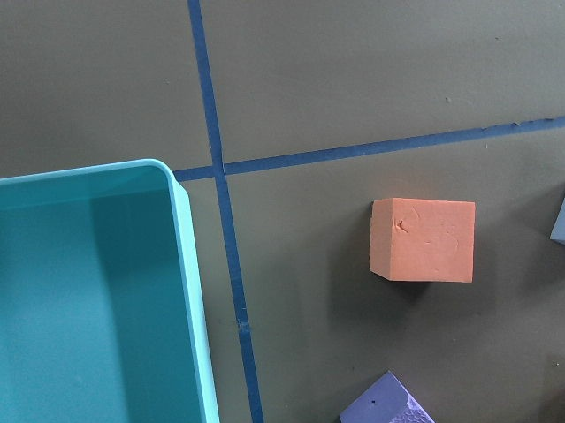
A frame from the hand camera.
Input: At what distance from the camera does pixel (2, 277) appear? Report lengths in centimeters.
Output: Around 33.7 cm.
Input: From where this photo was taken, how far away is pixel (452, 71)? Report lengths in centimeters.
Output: Its depth is about 36.3 cm.
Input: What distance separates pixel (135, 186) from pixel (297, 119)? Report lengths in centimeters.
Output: ~14.4 cm
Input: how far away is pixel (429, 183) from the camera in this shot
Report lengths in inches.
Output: Its depth is about 14.2 in.
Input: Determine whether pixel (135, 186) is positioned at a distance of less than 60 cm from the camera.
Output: Yes.
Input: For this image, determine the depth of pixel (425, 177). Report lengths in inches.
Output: That's 14.2 in.
